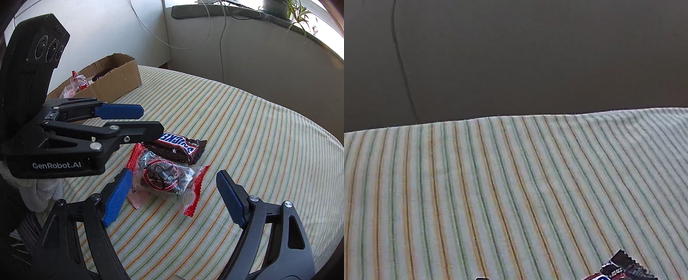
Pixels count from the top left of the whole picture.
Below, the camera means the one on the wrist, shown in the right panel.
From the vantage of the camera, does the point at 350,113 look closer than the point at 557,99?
Yes

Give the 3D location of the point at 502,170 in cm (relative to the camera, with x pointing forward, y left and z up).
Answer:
(21.8, 1.0, -2.0)

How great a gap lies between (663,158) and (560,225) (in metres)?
0.126

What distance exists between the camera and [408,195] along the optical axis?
190 millimetres

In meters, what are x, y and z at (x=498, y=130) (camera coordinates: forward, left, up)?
(0.253, 0.014, 0.008)

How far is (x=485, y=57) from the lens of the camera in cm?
58.5

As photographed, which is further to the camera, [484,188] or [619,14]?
[619,14]

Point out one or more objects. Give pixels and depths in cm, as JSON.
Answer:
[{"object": "striped cloth", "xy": [560, 181], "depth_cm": 21.5}]

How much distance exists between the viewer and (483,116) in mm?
660

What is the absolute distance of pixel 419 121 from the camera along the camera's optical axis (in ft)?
2.035

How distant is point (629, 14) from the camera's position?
614 mm

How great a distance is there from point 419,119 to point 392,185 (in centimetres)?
44.4

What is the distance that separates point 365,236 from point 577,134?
0.180m

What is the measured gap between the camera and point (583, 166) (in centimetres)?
23.1

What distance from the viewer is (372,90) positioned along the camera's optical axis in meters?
0.551

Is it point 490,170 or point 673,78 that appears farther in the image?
point 673,78

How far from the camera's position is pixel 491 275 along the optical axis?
0.153 meters

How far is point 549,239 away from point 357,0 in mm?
498
